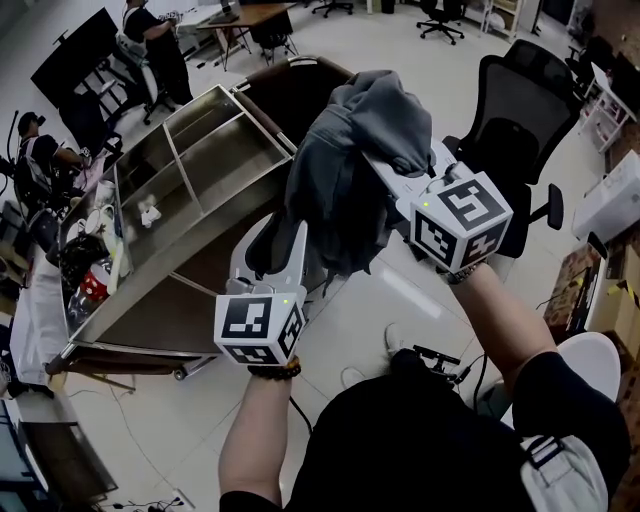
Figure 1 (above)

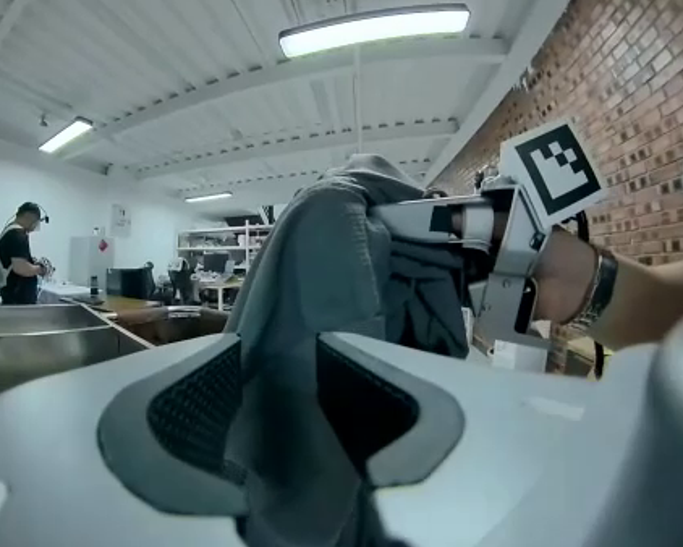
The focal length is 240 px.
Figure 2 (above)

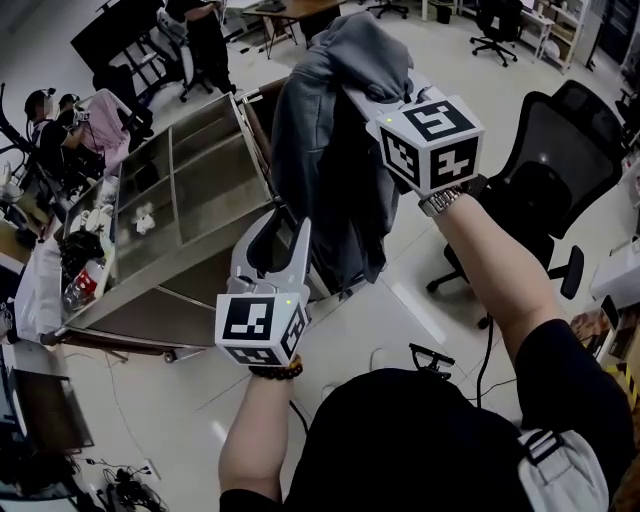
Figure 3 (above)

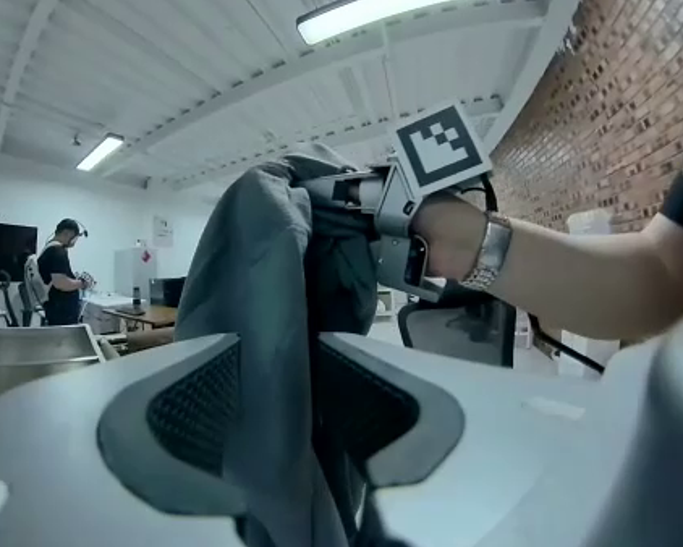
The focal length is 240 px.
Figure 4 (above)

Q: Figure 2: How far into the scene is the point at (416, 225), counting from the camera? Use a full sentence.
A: The range from the camera to the point at (416, 225) is 0.178 m.
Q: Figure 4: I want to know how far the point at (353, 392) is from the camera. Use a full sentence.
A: Looking through the camera, the point at (353, 392) is about 0.086 m away.
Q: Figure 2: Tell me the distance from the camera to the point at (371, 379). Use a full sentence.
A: From the lens, the point at (371, 379) is about 0.077 m away.
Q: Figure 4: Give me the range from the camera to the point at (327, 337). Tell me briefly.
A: The point at (327, 337) is at a depth of 0.099 m.
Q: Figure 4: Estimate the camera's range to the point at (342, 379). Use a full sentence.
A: The distance from the camera to the point at (342, 379) comes out to 0.091 m.
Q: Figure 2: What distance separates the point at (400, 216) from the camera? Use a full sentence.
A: The z-distance from the camera to the point at (400, 216) is 0.179 m.
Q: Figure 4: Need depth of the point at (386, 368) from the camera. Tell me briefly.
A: The point at (386, 368) sits 0.076 m from the camera.
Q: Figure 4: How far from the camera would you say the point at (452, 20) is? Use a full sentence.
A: Measured from the camera, the point at (452, 20) is 1.353 m away.
